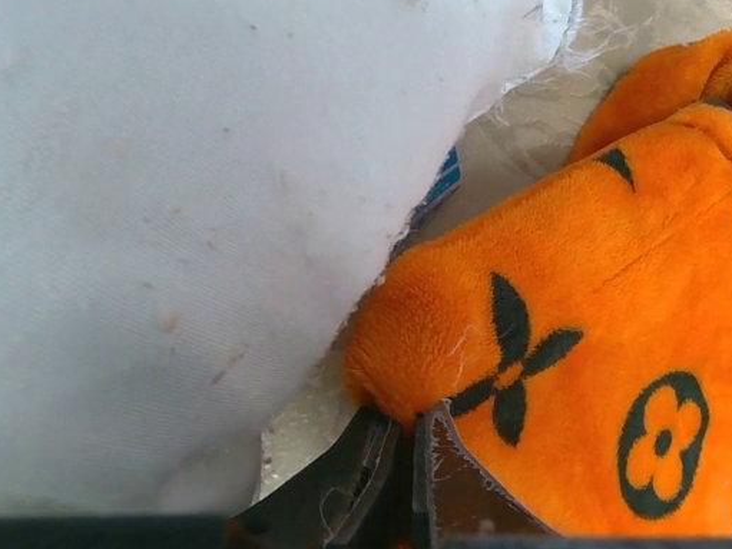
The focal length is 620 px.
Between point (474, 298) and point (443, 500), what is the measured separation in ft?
0.23

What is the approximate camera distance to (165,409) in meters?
0.07

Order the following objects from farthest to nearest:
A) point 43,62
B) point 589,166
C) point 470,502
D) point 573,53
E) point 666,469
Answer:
point 573,53 > point 666,469 > point 589,166 > point 470,502 > point 43,62

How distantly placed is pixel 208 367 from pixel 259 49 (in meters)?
0.04

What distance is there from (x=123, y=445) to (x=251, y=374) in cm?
1.8

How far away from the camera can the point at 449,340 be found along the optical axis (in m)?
0.14

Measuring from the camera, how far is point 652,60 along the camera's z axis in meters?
0.23

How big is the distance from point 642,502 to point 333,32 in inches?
7.42

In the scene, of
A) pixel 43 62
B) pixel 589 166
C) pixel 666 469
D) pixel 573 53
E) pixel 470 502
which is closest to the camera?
pixel 43 62

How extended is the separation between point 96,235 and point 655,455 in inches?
7.92

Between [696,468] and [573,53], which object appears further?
[573,53]

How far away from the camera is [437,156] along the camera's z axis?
11.7 cm

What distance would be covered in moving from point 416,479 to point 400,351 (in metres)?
0.04

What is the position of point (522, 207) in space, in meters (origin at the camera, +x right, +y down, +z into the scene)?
(0.042, -0.018, 0.164)

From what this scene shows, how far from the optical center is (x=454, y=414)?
0.469 ft

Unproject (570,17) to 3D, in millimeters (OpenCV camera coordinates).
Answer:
(52, -65, 153)

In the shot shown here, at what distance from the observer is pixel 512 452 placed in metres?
0.17

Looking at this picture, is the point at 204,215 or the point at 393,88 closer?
the point at 204,215

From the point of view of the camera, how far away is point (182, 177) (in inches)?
2.65

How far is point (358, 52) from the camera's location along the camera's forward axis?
3.50 inches

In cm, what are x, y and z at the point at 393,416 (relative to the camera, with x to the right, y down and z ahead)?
(0.6, 2.9, 12.5)

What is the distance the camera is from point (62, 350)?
0.06 metres

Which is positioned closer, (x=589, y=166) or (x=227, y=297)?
(x=227, y=297)
